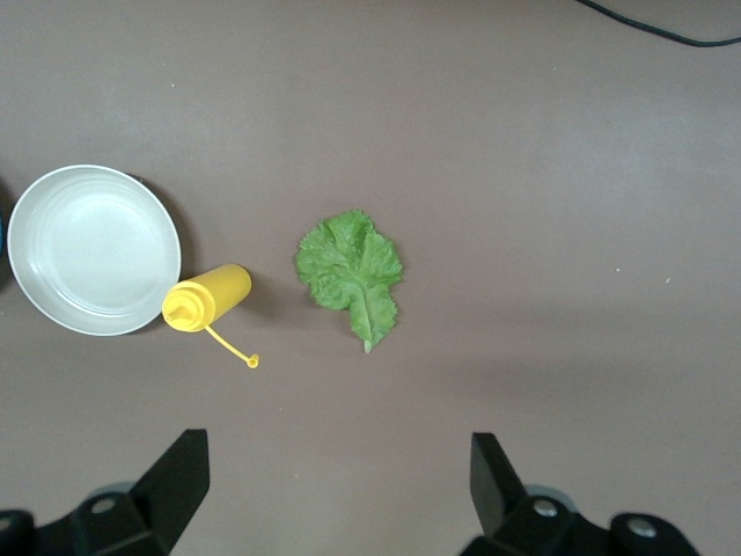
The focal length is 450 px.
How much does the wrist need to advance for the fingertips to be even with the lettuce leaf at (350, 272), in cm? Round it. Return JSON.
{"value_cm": 37}
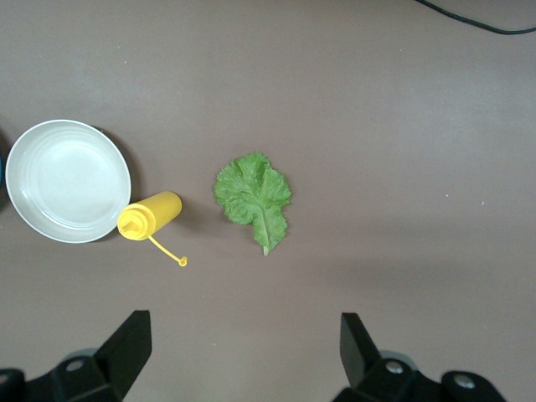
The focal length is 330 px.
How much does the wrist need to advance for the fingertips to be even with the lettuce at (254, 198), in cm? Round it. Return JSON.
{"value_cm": 37}
